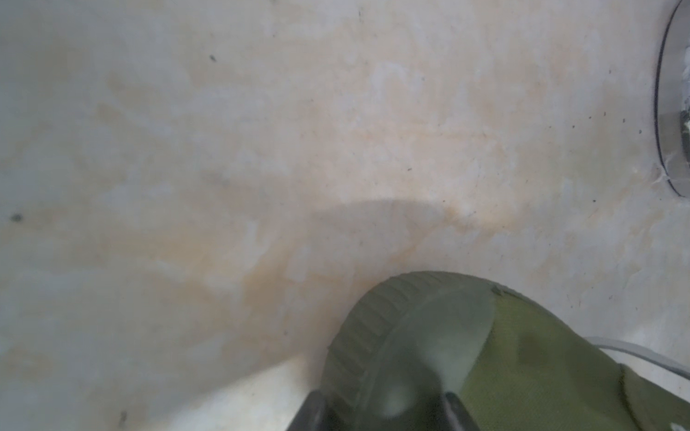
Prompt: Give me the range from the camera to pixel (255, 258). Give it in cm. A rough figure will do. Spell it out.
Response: Ten centimetres.

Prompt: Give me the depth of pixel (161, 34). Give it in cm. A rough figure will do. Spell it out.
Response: Nine centimetres.

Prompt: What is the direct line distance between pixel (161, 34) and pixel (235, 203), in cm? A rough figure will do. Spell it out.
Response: Five centimetres.

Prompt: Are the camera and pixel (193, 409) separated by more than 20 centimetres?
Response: No.

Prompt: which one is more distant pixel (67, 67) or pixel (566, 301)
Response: Pixel (566, 301).

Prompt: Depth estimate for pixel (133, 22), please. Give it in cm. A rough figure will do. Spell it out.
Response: Nine centimetres.

